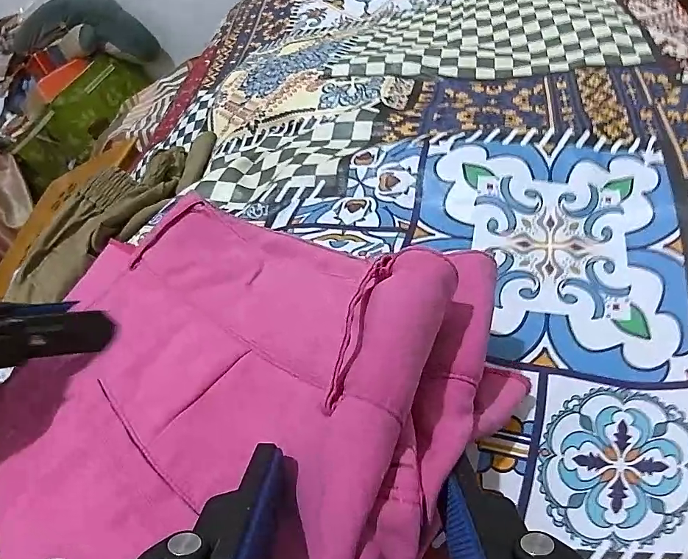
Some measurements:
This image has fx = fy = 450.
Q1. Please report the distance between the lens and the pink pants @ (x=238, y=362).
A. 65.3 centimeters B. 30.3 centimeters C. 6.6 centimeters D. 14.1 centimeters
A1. D

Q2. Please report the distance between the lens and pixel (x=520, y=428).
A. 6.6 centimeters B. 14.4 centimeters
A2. B

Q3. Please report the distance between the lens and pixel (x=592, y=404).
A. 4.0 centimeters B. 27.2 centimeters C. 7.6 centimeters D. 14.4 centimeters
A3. D

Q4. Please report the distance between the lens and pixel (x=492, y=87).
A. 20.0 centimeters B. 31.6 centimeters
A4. B

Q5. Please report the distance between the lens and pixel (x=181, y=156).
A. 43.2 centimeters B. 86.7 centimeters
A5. A

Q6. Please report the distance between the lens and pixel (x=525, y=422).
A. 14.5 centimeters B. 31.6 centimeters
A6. A

